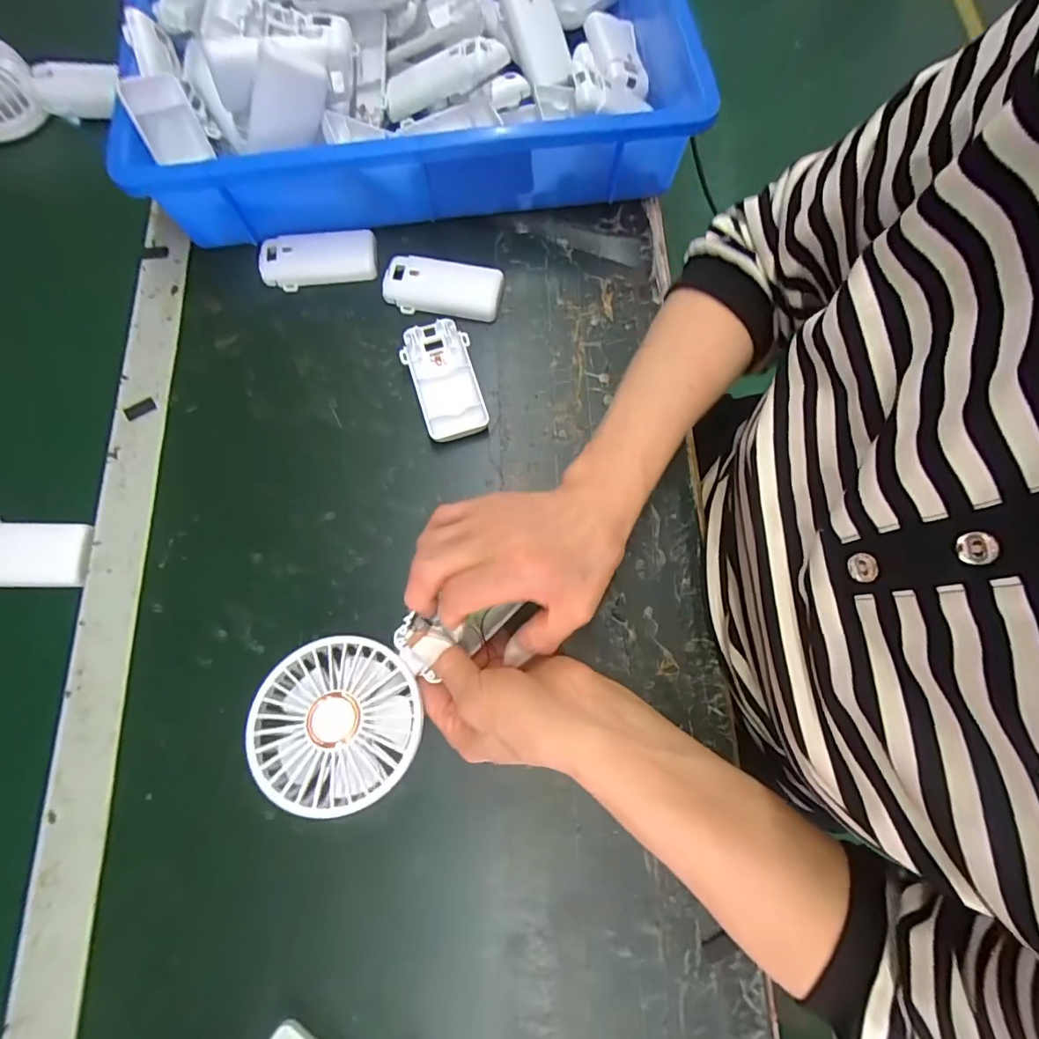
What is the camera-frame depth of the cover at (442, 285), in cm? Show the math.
Edges: (382, 281), (501, 296)
True size parallel to the image plane ~ 9.6 cm
Size in pixels = sqrt((501 - 382)**2 + (296 - 281)**2) = 120 px
Focal length ~ 500 px
Depth = focal length * true size / size in pixels = 500 * 9.6 / 120 = 40.0 cm
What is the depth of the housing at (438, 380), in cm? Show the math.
Edges: (427, 324), (459, 439)
True size parallel to the image plane ~ 9.1 cm
Size in pixels = sqrt((459 - 427)**2 + (439 - 324)**2) = 119 px
Depth = focal length * true size / size in pixels = 500 * 9.1 / 119 = 38.2 cm
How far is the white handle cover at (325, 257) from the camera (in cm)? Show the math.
Edges: (257, 265), (376, 256)
True size parallel to the image plane ~ 9.7 cm
Size in pixels = sqrt((376 - 257)**2 + (265 - 256)**2) = 119 px
Depth = focal length * true size / size in pixels = 500 * 9.7 / 119 = 40.8 cm
